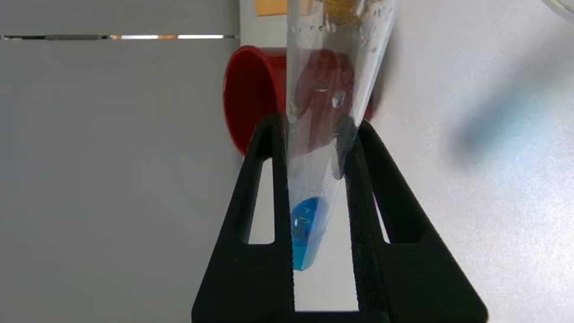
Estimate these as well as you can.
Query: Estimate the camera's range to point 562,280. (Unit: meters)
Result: Somewhere near 0.211 meters.
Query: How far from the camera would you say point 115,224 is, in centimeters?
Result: Roughly 43.2 centimeters.
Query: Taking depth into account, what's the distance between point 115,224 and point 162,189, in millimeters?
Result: Somewhere around 63 millimeters.
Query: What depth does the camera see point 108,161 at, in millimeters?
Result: Around 409 millimeters.
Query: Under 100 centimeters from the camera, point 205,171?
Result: Yes
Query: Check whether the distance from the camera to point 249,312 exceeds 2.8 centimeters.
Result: Yes
